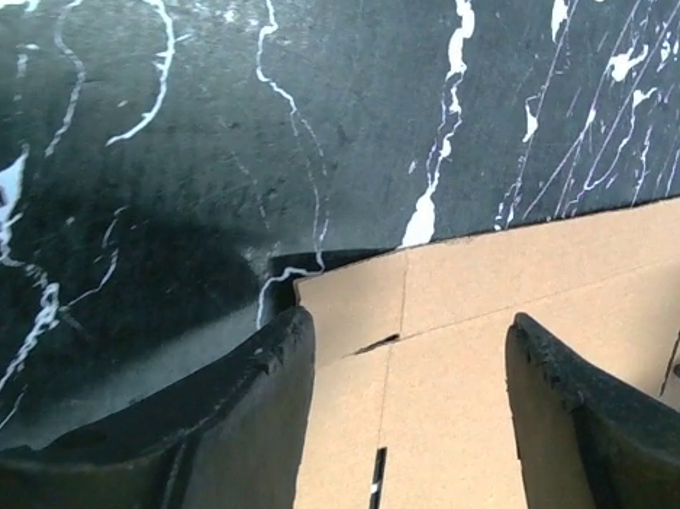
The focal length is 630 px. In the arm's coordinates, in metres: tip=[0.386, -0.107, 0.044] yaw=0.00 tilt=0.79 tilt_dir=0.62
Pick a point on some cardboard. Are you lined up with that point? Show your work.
Cardboard: at (629, 277)
Going straight down, the gripper lands at: (348, 276)
Error right in the picture ~ 0.141 m
Error up in the picture ~ -0.049 m
Picture right, in the arm's axes = (cos(yaw), sin(yaw)) = (cos(0.00), sin(0.00)) = (1.000, 0.000)
Picture up, in the arm's axes = (-sin(yaw), cos(yaw)) = (0.000, 1.000)
Move = error right * picture right + error up * picture up = 0.141 * (1.000, 0.000) + (-0.049) * (0.000, 1.000) = (0.141, -0.049) m
Goal = tip + move = (0.386, -0.107) + (0.141, -0.049) = (0.527, -0.156) m
Distance to move = sqrt(0.141**2 + (-0.049)**2) = 0.149 m
Lined up (within 0.02 m)? 0.149 >= 0.02, so no
